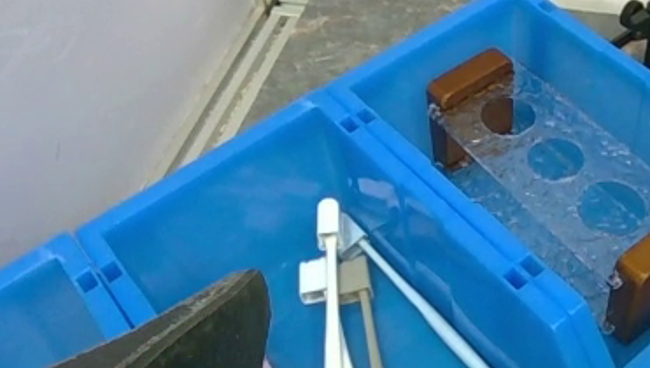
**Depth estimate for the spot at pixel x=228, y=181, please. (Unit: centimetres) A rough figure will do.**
44 centimetres.

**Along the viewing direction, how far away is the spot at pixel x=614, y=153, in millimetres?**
430 millimetres.

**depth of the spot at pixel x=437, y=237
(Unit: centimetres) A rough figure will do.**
39 centimetres.

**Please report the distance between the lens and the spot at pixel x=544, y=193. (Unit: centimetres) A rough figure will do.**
42 centimetres.

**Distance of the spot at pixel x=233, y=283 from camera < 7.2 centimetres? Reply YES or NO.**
NO.

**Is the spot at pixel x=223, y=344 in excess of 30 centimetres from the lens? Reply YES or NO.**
NO.

